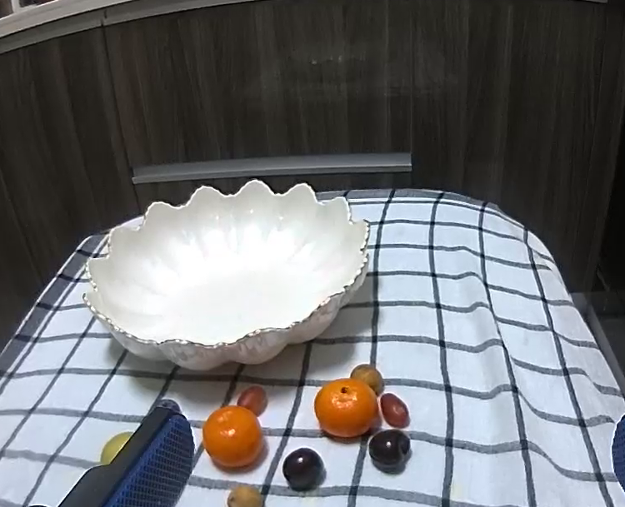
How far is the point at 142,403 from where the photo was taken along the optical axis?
41.8 cm

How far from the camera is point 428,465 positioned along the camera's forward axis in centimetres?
33.0

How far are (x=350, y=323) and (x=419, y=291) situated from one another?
81 millimetres

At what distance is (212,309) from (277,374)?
11.7 cm

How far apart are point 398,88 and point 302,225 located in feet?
1.43

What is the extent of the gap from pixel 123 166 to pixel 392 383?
85.3 cm

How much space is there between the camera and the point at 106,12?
2.873 ft

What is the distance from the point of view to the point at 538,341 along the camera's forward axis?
0.41 metres

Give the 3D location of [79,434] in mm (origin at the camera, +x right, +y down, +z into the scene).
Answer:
(-205, 150, 390)

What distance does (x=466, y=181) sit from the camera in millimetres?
969

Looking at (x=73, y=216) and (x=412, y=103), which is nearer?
(x=412, y=103)

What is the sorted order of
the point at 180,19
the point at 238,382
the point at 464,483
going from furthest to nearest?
1. the point at 180,19
2. the point at 238,382
3. the point at 464,483

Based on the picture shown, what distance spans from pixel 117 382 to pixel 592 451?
0.40 metres

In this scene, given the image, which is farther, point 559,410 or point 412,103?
point 412,103

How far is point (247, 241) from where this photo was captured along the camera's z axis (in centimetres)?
60.5

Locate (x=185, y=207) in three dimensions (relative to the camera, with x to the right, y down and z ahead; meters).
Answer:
(-0.153, -0.054, 0.602)

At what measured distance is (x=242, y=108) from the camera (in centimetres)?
95.3

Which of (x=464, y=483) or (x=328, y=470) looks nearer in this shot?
(x=464, y=483)

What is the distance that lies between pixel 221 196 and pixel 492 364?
1.230ft

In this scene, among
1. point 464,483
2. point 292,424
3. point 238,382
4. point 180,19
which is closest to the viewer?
point 464,483

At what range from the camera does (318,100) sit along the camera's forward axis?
92.6 cm

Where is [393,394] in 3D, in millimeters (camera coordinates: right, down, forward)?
(61, 109, 383)

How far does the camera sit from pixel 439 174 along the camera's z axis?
3.183 feet
